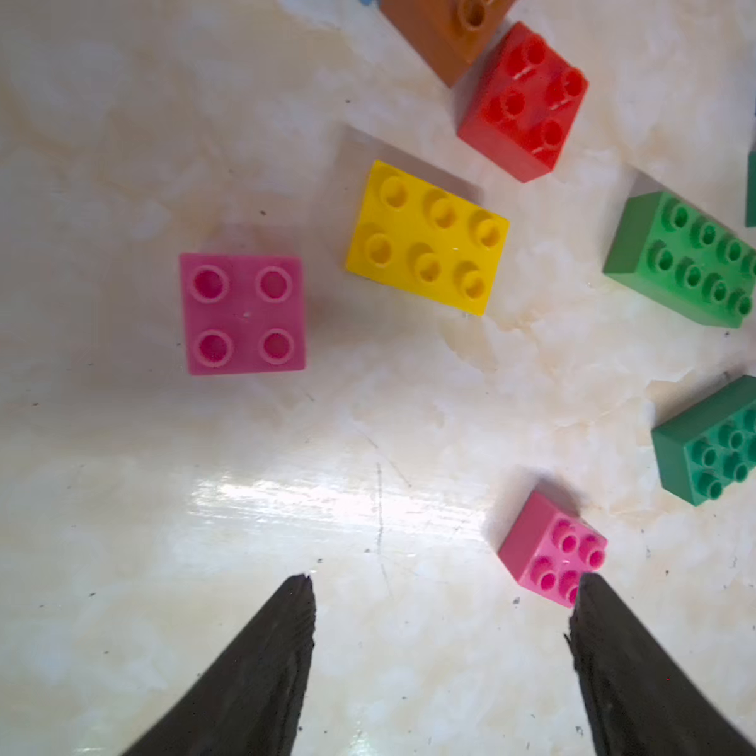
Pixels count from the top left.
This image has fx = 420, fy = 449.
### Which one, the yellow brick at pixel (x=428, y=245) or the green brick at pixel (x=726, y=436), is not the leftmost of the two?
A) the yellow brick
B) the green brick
B)

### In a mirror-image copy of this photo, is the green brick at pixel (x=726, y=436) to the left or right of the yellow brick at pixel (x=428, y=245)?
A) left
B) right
A)

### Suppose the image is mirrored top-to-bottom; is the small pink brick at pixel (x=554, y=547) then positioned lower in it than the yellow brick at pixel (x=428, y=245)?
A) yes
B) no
B)

